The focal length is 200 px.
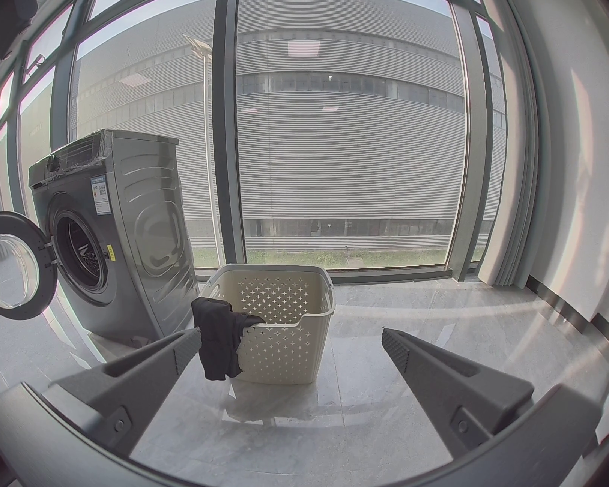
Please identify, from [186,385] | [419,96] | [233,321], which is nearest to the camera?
[233,321]

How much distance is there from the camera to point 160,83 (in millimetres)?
723

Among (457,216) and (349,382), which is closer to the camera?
(349,382)

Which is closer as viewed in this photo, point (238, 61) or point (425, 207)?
point (238, 61)

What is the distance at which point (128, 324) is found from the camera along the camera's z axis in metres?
0.539

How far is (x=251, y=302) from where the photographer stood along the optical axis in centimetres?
73.8

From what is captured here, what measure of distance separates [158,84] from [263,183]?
2.944 feet

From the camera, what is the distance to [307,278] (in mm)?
695

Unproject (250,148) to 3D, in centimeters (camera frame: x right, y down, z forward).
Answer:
(-27.6, -49.5, 91.9)

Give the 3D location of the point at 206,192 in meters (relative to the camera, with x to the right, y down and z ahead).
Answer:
(-0.545, -0.281, 0.979)

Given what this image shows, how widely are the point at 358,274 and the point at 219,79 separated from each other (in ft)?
4.314

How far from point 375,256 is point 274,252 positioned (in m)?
0.633

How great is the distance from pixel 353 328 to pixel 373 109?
1102 mm

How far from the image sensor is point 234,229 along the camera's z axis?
38.15 inches

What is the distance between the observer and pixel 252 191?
3.305ft

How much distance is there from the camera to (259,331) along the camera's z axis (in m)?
0.464

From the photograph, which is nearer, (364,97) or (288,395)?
(288,395)

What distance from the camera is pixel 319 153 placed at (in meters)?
0.953

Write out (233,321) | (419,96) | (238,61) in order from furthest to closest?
(419,96) → (238,61) → (233,321)

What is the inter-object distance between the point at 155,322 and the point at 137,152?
59.4cm

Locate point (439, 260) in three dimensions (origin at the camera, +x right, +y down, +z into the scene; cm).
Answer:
(97.7, 13.3, 126.4)

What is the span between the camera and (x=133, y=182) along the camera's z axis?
44.9cm

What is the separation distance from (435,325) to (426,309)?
134 mm
